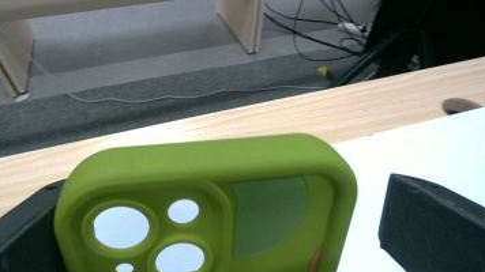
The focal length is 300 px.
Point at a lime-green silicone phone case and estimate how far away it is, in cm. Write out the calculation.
Location: (200, 225)
Edges: (56, 230), (346, 230)
Span in the image = 346 - 56 = 290 px
Real span ≈ 8.3 cm
Depth = focal length * real span / span in the image = 300 * 8.3 / 290 = 8.6 cm
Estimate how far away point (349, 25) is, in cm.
169.2
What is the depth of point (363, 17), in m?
1.88
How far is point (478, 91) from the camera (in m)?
0.36
